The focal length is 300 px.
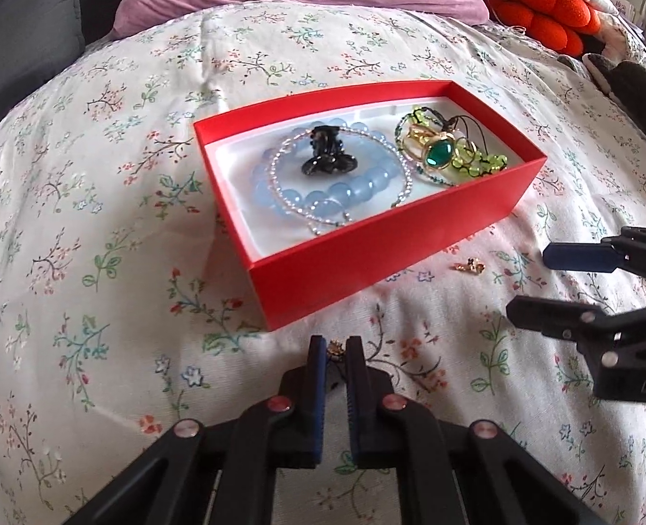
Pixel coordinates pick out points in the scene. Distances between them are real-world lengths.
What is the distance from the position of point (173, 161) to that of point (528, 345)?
0.248 meters

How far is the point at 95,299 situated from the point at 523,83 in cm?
53.9

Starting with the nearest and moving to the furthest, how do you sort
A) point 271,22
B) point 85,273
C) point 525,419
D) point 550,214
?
point 525,419 < point 85,273 < point 550,214 < point 271,22

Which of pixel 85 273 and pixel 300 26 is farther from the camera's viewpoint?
pixel 300 26

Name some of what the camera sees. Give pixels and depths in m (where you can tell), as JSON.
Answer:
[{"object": "blue bead bracelet", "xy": [346, 191]}, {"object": "floral quilt", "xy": [80, 237], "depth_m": 0.146}, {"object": "small gold earring", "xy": [335, 350], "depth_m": 0.125}]

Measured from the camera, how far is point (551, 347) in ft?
0.420

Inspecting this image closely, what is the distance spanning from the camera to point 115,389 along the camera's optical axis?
10.5 cm

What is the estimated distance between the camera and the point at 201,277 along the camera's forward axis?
0.137m

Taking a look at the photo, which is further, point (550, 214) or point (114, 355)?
point (550, 214)

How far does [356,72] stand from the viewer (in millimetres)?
255

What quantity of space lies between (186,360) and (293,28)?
346mm

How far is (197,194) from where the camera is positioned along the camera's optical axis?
166 millimetres

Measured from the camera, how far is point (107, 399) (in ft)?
0.333

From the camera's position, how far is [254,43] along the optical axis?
0.820 ft

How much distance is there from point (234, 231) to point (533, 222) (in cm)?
19.6

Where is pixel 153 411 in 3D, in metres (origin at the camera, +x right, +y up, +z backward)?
(-0.075, -0.064, -0.103)

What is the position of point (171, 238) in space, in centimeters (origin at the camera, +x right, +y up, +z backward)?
(-8.3, 1.4, -14.7)

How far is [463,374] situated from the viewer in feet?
0.401
